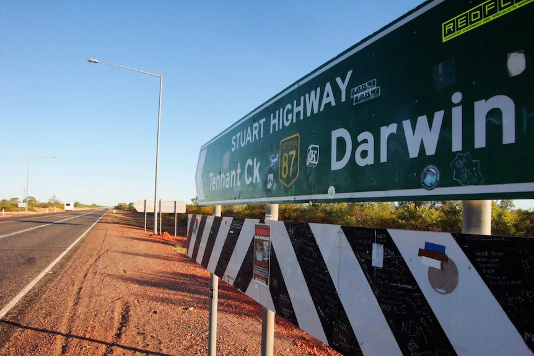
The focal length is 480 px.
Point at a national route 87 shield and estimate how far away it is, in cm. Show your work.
Location: (289, 160)
Endpoints: (286, 186), (292, 135)
Span in the image = √((292 - 286)² + (186 - 135)²) = 51 px
Physical span ≈ 38.6 cm
Depth = focal length × physical span / span in the image = 480 × 38.6 / 51 = 363.3 cm
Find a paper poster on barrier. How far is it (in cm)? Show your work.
Location: (262, 252)
Endpoints: (261, 282), (262, 224)
Span in the image = √((262 - 261)² + (282 - 224)²) = 58 px
Physical span ≈ 44.0 cm
Depth = focal length × physical span / span in the image = 480 × 44.0 / 58 = 364.1 cm
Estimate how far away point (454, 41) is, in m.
2.391
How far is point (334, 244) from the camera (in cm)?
276.8
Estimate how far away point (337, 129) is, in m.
3.007
